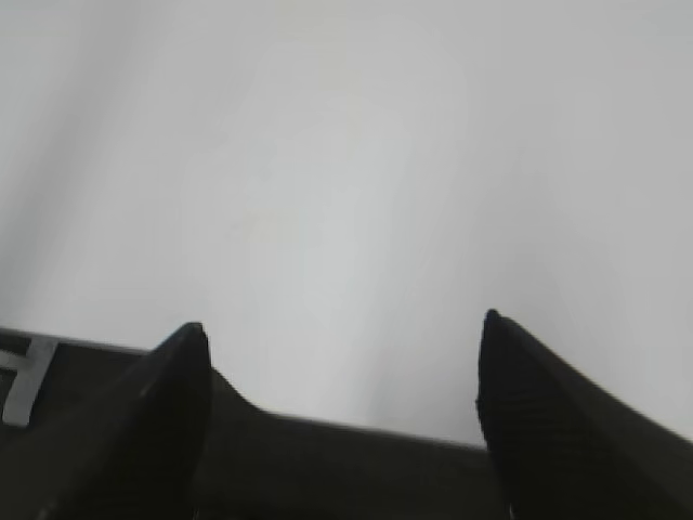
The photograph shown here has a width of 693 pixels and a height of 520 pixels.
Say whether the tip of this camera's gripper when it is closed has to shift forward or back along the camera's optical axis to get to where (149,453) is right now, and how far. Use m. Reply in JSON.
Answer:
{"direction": "back", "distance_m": 0.034}

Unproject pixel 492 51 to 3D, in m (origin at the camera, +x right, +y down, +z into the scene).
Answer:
(0.121, -0.159, 0.451)

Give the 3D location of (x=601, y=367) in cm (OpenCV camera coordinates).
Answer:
(15.2, 7.7, 32.3)

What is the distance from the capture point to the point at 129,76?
47.6cm

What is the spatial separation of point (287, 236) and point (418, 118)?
0.14 meters

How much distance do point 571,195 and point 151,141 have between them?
330 millimetres

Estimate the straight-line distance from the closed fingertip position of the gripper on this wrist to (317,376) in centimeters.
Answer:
22.4

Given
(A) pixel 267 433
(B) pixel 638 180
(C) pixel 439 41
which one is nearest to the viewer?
(A) pixel 267 433

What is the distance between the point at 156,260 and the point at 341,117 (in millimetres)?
182

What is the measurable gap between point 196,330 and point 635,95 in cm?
41.8

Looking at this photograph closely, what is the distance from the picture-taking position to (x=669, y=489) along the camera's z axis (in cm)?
6.2

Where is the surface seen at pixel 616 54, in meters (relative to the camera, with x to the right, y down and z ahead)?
(0.218, -0.151, 0.436)

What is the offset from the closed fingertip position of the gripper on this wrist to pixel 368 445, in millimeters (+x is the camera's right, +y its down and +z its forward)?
(13, 95, 193)

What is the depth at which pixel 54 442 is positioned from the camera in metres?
0.07

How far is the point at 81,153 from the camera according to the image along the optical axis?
440 millimetres

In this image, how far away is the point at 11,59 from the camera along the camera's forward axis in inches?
19.74

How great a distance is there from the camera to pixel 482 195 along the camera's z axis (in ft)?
1.27

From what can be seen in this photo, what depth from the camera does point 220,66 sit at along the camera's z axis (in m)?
0.47

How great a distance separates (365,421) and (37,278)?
0.26 m

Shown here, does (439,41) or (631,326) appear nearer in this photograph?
(631,326)

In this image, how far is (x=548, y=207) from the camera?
0.38 m

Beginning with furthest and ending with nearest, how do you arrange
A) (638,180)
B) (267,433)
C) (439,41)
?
(439,41) > (638,180) > (267,433)

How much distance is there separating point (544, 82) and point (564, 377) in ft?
1.27

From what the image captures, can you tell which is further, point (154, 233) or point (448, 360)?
point (154, 233)

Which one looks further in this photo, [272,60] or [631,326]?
[272,60]

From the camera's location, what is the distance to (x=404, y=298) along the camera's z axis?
0.35 meters

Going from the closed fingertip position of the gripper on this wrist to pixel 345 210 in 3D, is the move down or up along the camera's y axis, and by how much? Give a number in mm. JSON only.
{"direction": "up", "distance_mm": 47}
